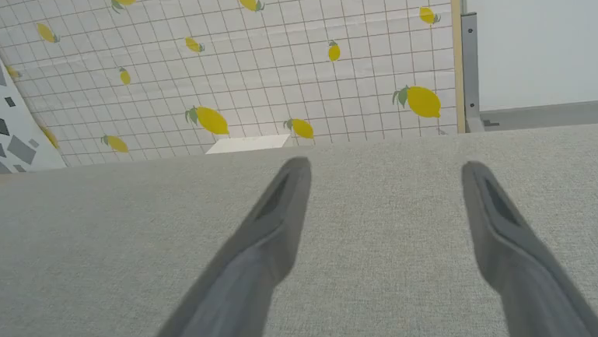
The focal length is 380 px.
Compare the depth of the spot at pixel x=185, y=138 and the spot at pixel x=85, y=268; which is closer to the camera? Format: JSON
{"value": "spot at pixel x=85, y=268"}
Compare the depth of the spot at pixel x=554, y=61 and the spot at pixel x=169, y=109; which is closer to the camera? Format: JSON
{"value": "spot at pixel x=554, y=61"}
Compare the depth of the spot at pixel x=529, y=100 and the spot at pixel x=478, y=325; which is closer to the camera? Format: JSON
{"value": "spot at pixel x=478, y=325"}
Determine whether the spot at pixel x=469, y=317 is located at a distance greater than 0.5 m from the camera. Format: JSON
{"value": false}
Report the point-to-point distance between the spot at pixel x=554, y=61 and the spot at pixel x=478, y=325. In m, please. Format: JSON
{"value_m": 1.006}
